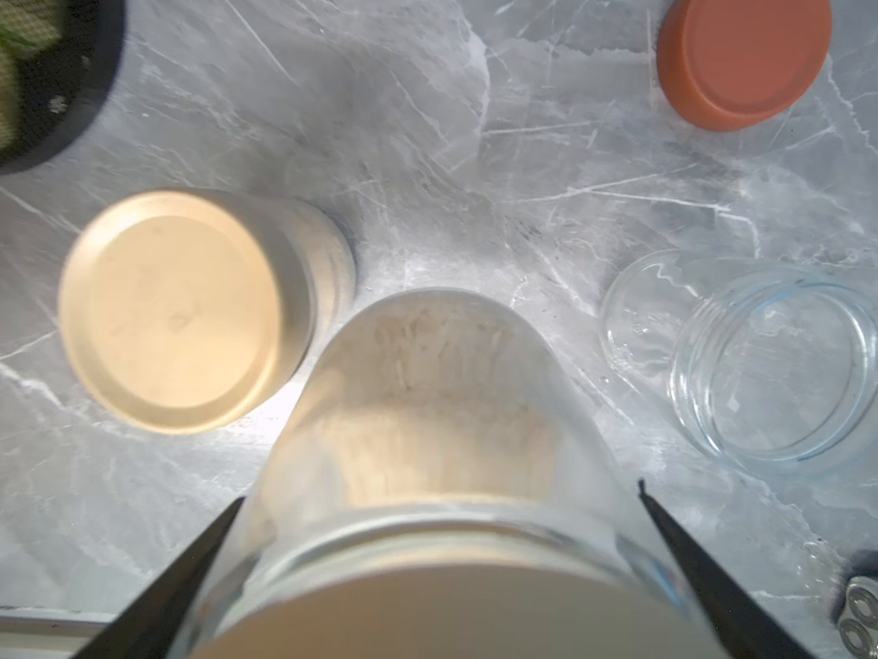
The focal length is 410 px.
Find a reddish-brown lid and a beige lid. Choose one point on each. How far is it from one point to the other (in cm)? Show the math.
Reddish-brown lid: pixel (743, 41), depth ≈ 21.9 cm
Beige lid: pixel (185, 292), depth ≈ 14.4 cm
Offset in the image plane ≈ 28.3 cm
Depth offset = 21.9 - 14.4 = 7.5 cm
Straight-line distance = sqrt(offset in the image plane^2 + depth offset^2) = sqrt(28.3^2 + 7.5^2) = 29.3 cm
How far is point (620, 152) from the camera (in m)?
0.244
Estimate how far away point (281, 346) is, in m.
0.147
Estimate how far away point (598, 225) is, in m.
0.250
